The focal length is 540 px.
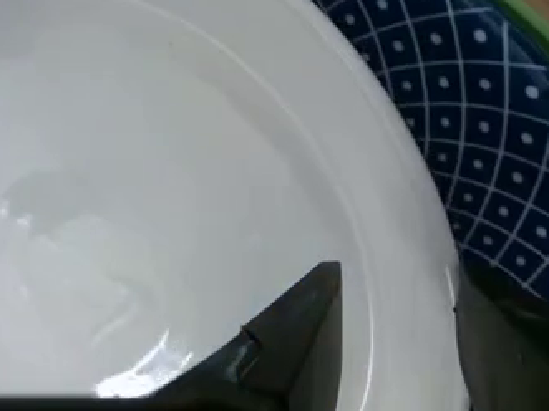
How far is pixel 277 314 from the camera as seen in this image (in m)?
0.080

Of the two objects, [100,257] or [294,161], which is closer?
[294,161]

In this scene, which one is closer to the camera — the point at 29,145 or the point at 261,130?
the point at 261,130

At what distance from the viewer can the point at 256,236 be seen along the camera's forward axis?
15.7cm

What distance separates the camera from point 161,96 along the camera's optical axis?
0.515ft

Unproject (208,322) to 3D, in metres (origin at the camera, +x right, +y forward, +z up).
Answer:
(-0.019, 0.170, -0.036)

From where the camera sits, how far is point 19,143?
0.179m

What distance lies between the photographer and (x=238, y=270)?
162mm

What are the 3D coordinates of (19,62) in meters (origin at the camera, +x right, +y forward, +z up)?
(-0.074, 0.168, 0.042)

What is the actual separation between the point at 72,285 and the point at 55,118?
0.054m

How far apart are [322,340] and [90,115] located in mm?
120

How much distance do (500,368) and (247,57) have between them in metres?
0.095

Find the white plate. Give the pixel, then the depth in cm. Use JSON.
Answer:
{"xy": [75, 209], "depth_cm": 18.1}

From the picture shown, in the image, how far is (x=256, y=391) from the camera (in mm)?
59

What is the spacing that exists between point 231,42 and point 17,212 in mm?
97

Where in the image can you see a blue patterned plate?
[521, 176]

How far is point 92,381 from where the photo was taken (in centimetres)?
18.7

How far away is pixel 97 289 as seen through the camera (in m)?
0.183

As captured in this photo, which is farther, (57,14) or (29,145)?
(29,145)
